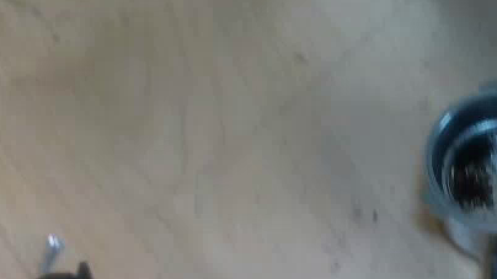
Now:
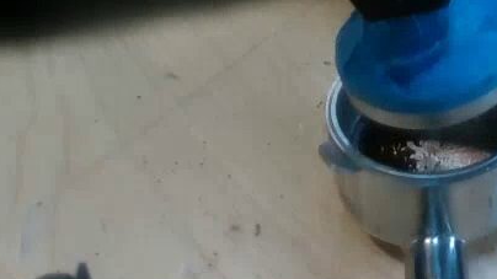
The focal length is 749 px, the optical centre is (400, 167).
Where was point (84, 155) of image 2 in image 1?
[234, 128]
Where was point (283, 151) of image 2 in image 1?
[393, 147]
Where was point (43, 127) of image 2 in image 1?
[196, 95]
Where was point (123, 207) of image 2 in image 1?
[270, 182]
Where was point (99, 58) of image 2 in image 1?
[236, 29]
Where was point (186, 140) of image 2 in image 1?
[315, 125]
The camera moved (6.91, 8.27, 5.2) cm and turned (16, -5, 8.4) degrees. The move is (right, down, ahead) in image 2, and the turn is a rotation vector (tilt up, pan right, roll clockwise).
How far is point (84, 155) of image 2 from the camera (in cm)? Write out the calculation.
Match in image 1: (234, 128)
Lens distortion: small
With the camera's turn undone = (234, 128) rotated by (-16, 5, -8.4) degrees = (309, 359)
Disparity in x = 309 - 84 = 225 px
Pixels from centre = 309 - 400 = -91 px
Depth = (focal length * move right - pixels from centre * move ahead) / disparity = (749 * 6.91 - (-91) * 5.2) / 225 = (5175.59 - (-473.2)) / 225 = 5648.79 / 225 = 25.1 cm
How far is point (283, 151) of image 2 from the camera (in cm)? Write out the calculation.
Match in image 1: (393, 147)
Lens distortion: small
With the camera's turn undone = (393, 147) rotated by (-16, 5, -8.4) degrees = (472, 356)
Disparity in y = 356 - 151 = 205 px
Pixels from centre = 356 - 167 = 189 px
Depth = (focal length * move down - pixels from centre * move ahead) / disparity = (749 * 8.27 - 189 * 5.2) / 205 = (6194.23 - 982.8) / 205 = 5211.43 / 205 = 25.4 cm
